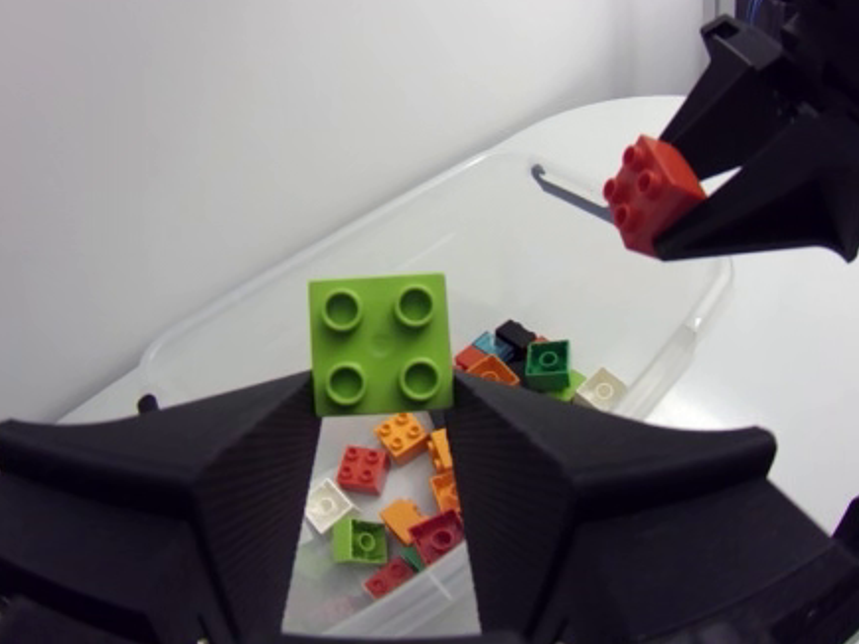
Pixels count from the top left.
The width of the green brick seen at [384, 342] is 3.0 centimetres.
